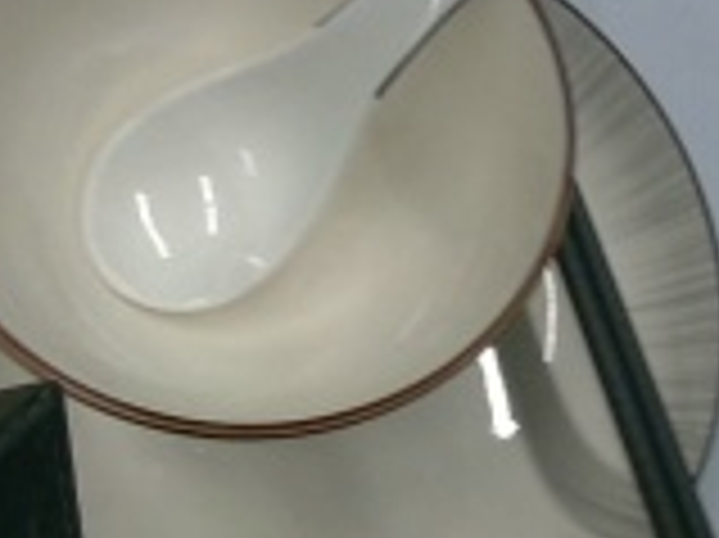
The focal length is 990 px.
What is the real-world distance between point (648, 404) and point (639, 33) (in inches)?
4.56

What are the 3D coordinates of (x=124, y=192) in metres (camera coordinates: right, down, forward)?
(-0.048, -0.015, 0.211)

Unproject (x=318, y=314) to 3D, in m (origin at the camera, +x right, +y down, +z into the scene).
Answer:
(-0.008, 0.010, 0.223)

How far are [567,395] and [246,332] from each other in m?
0.080

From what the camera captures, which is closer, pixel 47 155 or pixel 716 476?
pixel 47 155

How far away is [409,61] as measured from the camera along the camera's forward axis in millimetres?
196

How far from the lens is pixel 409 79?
217mm

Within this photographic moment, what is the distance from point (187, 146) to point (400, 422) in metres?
0.079

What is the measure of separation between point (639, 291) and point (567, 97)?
0.248ft

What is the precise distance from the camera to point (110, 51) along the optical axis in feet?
0.689

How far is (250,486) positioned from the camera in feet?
0.734

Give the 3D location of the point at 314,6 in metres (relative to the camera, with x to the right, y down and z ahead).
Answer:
(-0.008, -0.053, 0.210)

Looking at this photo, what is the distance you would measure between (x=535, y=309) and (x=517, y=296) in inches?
2.92

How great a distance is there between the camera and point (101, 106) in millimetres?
213

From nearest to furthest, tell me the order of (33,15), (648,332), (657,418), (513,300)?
(513,300)
(33,15)
(657,418)
(648,332)

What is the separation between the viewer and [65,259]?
205mm

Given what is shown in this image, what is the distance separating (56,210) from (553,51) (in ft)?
0.336

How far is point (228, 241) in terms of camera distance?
0.211 metres

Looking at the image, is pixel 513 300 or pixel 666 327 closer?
pixel 513 300

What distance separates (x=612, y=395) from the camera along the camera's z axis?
222 millimetres

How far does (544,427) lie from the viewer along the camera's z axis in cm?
23.6

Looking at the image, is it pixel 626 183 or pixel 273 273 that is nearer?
pixel 273 273

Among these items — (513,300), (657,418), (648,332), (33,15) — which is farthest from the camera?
(648,332)
